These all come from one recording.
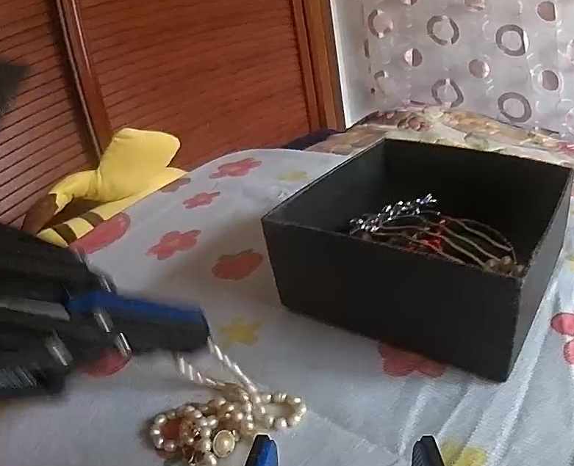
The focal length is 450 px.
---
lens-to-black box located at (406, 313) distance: 18.8 cm
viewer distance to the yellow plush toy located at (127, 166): 71.9 cm
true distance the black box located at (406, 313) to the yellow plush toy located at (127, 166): 63.6 cm
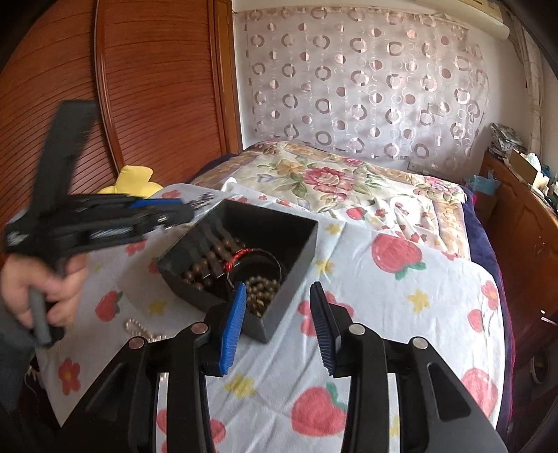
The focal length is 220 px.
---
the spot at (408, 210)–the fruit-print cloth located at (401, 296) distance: 74.5 cm
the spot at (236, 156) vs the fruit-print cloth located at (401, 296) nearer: the fruit-print cloth located at (401, 296)
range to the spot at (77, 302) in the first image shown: 17.0 cm
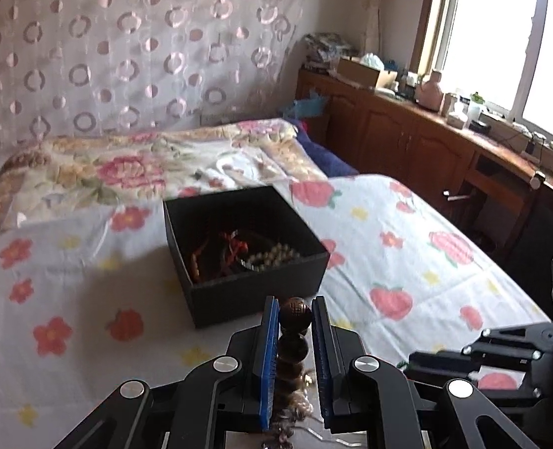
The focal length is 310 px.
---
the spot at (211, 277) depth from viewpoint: 29.5 cm
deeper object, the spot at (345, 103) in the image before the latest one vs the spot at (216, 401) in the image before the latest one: the spot at (345, 103) in the image before the latest one
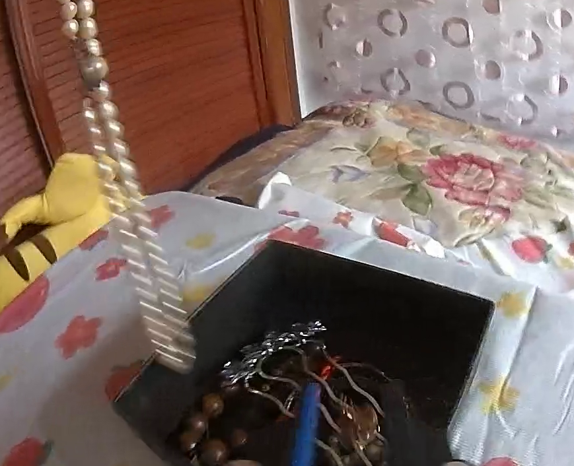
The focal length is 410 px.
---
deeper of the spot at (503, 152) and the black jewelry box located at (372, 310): the spot at (503, 152)
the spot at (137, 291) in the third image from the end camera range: 23.0 cm
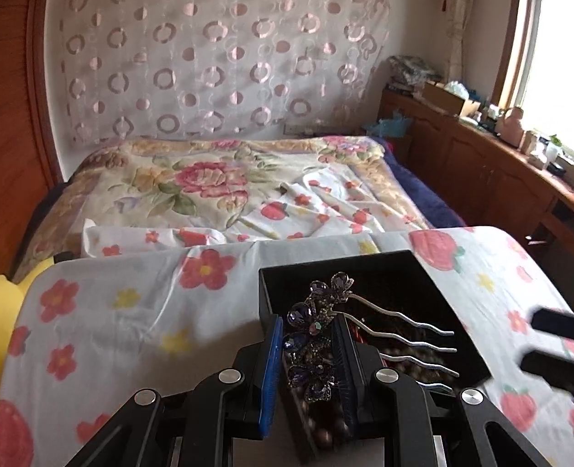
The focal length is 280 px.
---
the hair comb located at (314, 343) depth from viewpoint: 12.0 cm
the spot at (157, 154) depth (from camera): 105.2 cm
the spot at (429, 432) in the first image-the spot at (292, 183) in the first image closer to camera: the spot at (429, 432) in the first image
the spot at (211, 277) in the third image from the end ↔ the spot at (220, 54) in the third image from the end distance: 197.1 cm
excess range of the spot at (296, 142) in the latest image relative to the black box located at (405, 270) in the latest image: 102.6 cm
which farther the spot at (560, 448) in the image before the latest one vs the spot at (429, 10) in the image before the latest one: the spot at (429, 10) in the image before the latest one
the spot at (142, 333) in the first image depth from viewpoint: 17.1 cm
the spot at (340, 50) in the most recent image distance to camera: 164.2 cm
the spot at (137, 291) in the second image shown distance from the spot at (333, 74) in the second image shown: 200.2 cm
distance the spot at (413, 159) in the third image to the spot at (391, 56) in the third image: 96.0 cm
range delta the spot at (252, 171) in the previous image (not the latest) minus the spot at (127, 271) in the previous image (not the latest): 66.8 cm
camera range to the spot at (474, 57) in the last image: 138.8 cm
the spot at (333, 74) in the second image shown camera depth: 143.3 cm
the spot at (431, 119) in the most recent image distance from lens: 150.8 cm
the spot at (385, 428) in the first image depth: 16.5 cm
